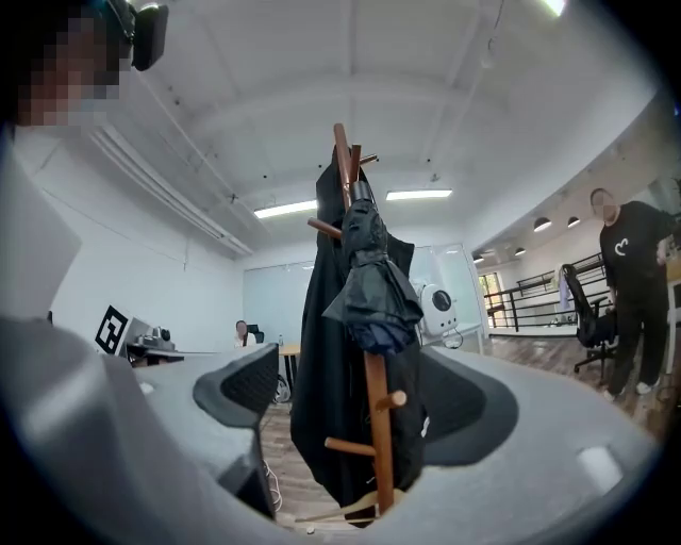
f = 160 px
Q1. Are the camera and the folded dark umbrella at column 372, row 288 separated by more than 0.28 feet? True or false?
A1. True

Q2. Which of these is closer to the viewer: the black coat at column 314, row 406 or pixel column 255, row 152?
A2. The black coat at column 314, row 406

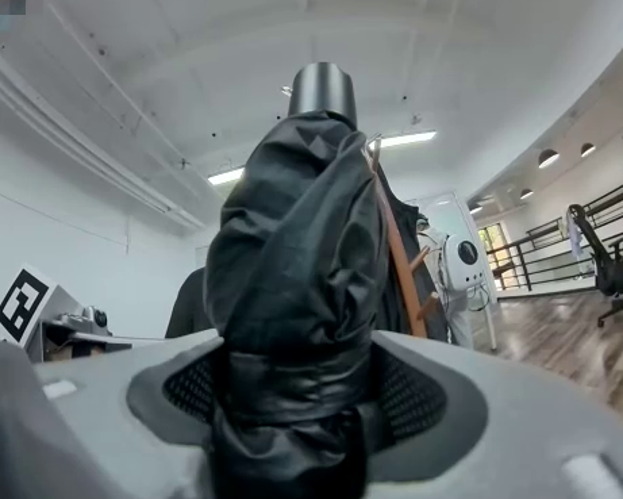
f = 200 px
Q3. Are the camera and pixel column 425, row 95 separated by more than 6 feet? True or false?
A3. True

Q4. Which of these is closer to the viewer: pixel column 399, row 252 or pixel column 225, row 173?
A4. Pixel column 399, row 252

